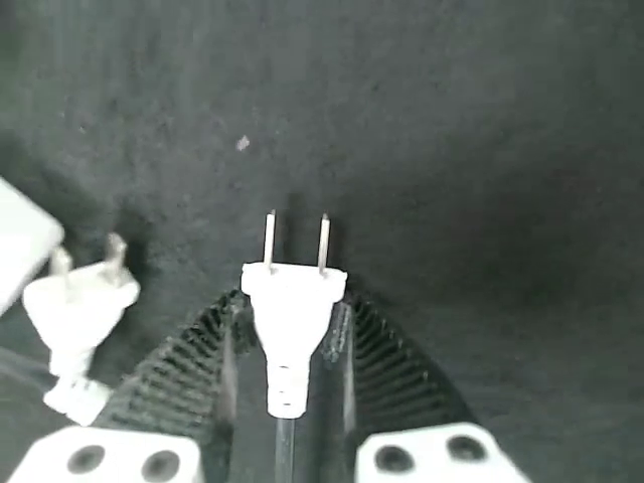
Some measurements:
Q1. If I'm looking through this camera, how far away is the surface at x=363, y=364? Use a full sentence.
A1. Along the camera's viewing axis, the surface at x=363, y=364 is 98 mm out.

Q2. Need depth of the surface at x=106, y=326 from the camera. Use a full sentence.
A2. From the viewpoint of this photo, the surface at x=106, y=326 is 124 mm away.

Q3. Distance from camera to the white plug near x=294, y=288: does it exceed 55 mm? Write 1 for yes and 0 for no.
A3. 1

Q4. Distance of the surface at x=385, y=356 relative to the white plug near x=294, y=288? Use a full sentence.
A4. The direct distance between the white plug near x=294, y=288 and the surface at x=385, y=356 works out to 28 mm.

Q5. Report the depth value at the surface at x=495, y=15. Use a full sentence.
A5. The range from the camera to the surface at x=495, y=15 is 95 mm.

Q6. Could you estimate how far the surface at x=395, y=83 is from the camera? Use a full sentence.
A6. Seen from the camera, the surface at x=395, y=83 lies at a depth of 102 mm.

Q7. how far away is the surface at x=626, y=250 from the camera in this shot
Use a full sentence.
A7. Relative to the camera, the surface at x=626, y=250 sits at a depth of 117 mm.

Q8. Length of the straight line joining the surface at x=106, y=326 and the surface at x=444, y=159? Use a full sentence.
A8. The Euclidean distance from the surface at x=106, y=326 to the surface at x=444, y=159 measures 98 mm.

